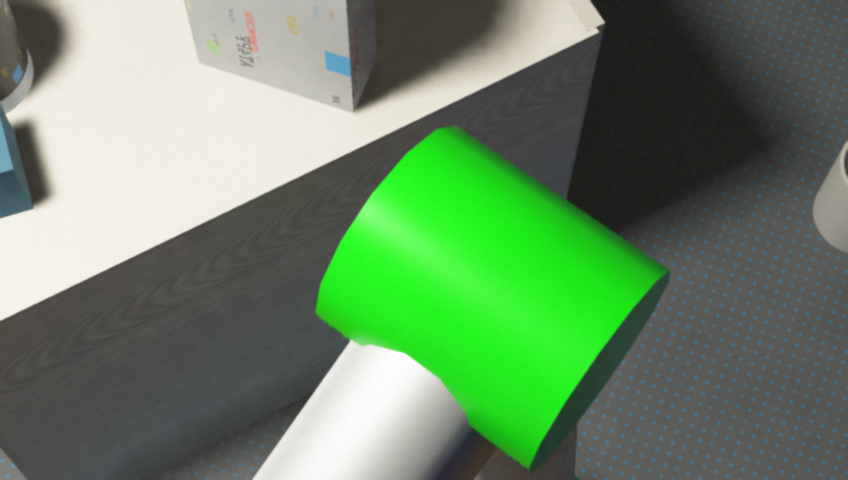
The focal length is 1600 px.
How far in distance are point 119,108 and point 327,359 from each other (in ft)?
1.102

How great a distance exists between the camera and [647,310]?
49.8cm

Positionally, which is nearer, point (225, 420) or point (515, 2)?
point (515, 2)

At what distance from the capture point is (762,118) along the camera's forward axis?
52.49 inches

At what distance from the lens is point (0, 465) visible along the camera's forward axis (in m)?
1.210

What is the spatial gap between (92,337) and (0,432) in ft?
0.345

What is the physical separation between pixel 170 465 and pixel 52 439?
0.177 meters

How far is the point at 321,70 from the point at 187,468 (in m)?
0.443

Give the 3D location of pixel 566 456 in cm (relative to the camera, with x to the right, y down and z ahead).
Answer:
(6.3, 9.5, 70.4)

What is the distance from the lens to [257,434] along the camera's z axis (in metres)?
1.222

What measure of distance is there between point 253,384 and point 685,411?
13.17 inches

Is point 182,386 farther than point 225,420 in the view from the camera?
No

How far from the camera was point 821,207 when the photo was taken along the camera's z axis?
127.5 centimetres

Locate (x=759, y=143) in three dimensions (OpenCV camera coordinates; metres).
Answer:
(0.277, -0.080, 1.324)

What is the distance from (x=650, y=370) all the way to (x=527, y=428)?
796 millimetres

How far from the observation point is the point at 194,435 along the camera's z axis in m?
1.182

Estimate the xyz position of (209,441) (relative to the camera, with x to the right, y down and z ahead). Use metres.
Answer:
(-0.162, 0.152, 1.211)

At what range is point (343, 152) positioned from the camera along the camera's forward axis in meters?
0.903

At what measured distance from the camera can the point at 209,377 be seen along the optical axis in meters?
1.095

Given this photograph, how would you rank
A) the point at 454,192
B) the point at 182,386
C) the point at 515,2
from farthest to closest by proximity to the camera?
the point at 182,386 > the point at 515,2 > the point at 454,192

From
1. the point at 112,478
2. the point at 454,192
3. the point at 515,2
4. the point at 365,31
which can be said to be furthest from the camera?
the point at 112,478

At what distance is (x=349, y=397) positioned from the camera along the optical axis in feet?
1.600

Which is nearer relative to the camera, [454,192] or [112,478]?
[454,192]
